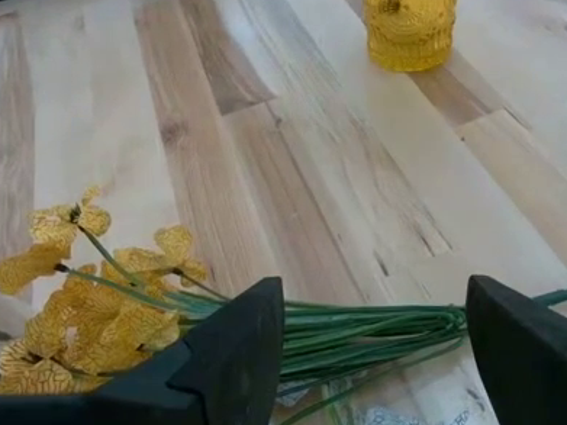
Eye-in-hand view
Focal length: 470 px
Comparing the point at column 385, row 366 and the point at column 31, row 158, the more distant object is the point at column 31, row 158.
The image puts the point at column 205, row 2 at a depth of 45.4 cm.
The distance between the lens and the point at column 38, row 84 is 41.5 cm.
